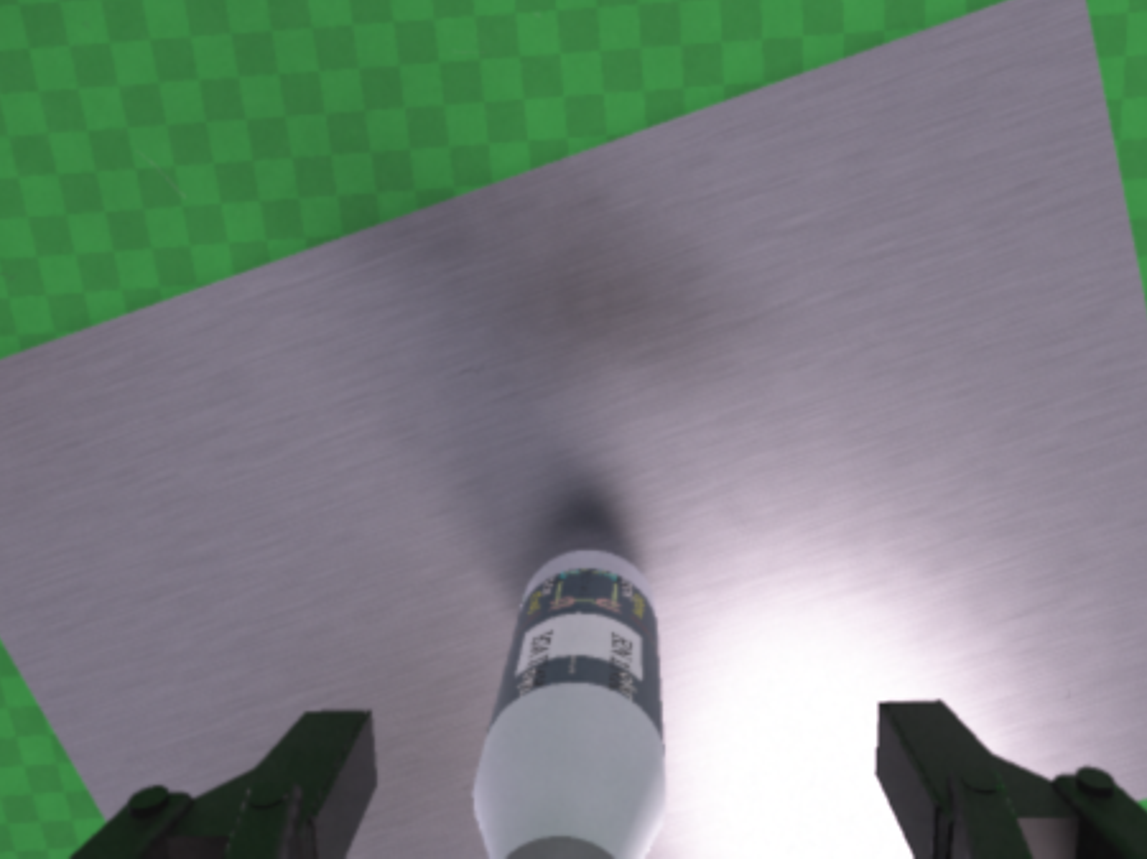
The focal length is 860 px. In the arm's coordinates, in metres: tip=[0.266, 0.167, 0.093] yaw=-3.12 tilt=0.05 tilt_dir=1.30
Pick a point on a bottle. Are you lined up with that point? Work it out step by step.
Bottle: pixel (577, 720)
Going straight down, the gripper lands at: (629, 445)
Error right in the image: about -0.013 m
Error up in the image: about -0.039 m
Image right, in the arm's axes = (cos(yaw), sin(yaw)) = (cos(-3.12), sin(-3.12)) = (-1.000, -0.022)
Image up, in the arm's axes = (-sin(yaw), cos(yaw)) = (0.022, -1.000)
Move = error right * image right + error up * image up = -0.013 * (-1.000, -0.022) + (-0.039) * (0.022, -1.000) = (0.012, 0.039) m
Goal = tip + move = (0.266, 0.167) + (0.012, 0.039) = (0.278, 0.206) m
Distance to move = sqrt(0.012^2 + 0.039^2) = 0.041 m
Lined up (within 0.02 m)? 0.041 >= 0.02, so no
